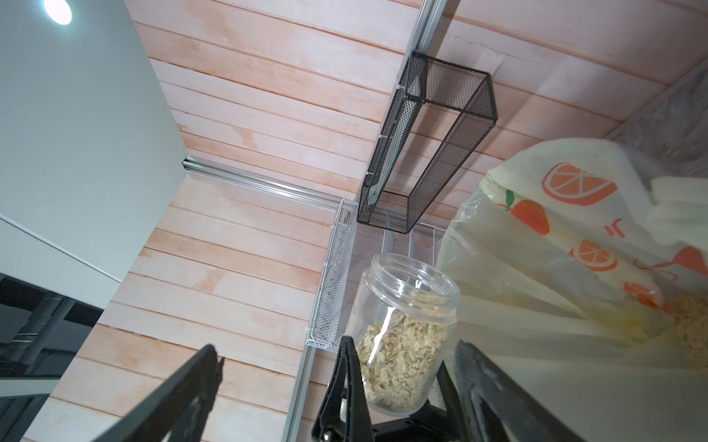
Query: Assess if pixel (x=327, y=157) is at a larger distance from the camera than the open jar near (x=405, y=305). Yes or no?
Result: Yes
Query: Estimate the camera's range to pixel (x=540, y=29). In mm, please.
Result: The camera is 372 millimeters from pixel (x=540, y=29).
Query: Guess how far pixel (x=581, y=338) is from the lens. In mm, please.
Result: I'd estimate 291 millimeters.
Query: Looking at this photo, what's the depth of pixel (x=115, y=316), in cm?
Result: Roughly 59.6 centimeters from the viewpoint.
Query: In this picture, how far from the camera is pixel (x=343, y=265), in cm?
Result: About 62.5 centimeters.
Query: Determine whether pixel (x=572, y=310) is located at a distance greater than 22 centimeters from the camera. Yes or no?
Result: Yes
